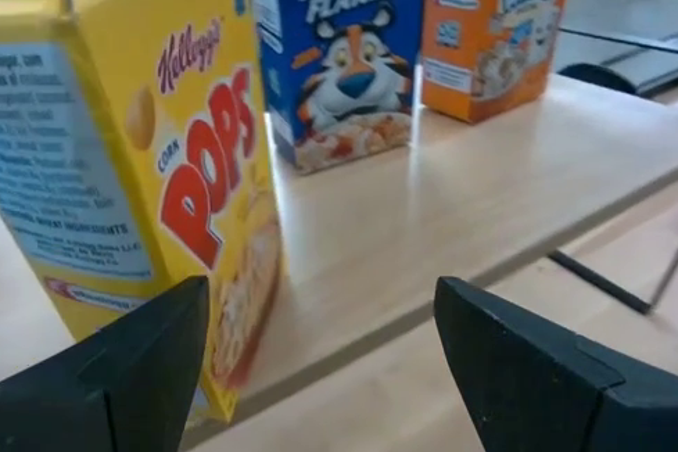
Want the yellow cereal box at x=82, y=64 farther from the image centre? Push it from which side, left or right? right
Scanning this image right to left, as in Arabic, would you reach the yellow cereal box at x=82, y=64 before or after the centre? after
